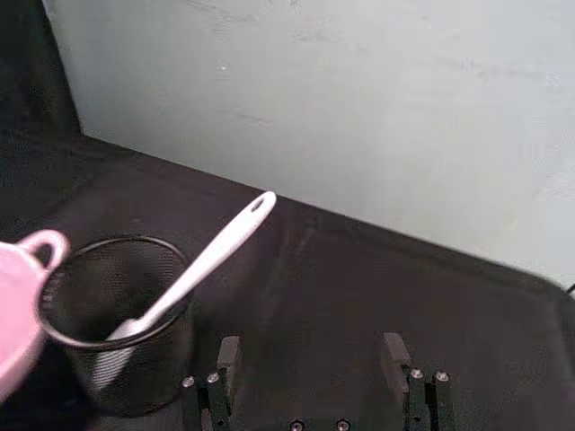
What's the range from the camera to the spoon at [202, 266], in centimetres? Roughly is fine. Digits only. 20
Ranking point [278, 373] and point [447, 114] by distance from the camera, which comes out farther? point [447, 114]
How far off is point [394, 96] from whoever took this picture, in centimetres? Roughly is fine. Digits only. 65
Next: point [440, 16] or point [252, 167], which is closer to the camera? point [440, 16]
